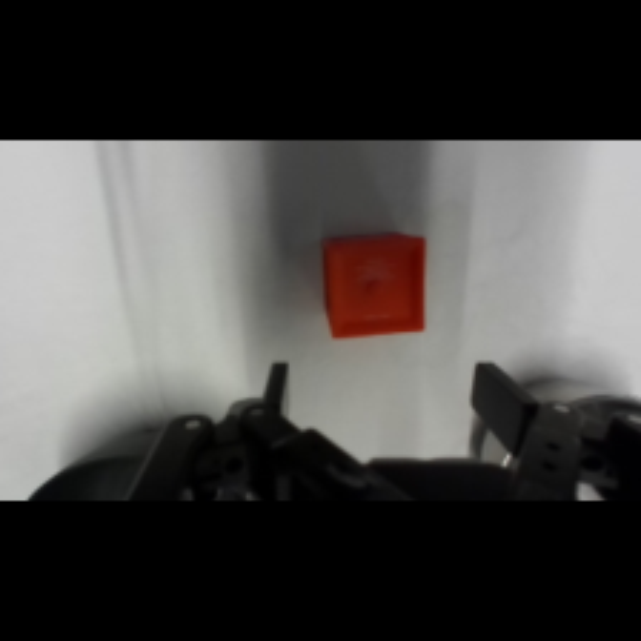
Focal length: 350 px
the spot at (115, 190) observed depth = 22.6 centimeters
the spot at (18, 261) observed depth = 23.5 centimeters
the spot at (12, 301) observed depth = 24.2 centimeters
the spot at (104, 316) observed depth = 24.7 centimeters
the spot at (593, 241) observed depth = 25.0 centimeters
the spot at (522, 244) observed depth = 24.8 centimeters
